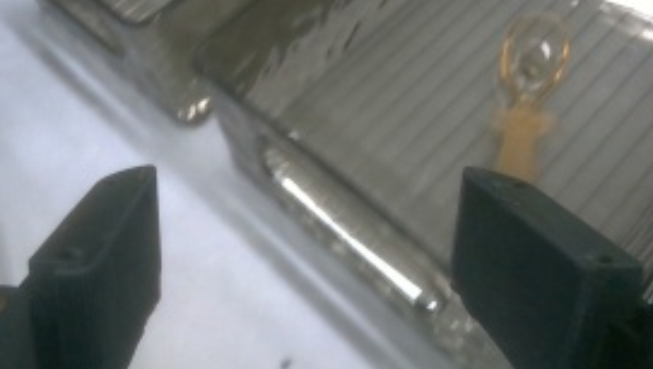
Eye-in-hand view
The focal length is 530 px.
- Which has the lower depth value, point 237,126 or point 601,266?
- point 601,266
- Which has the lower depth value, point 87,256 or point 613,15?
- point 87,256
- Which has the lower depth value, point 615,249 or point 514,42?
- point 615,249
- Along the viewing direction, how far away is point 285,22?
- 21.6 cm
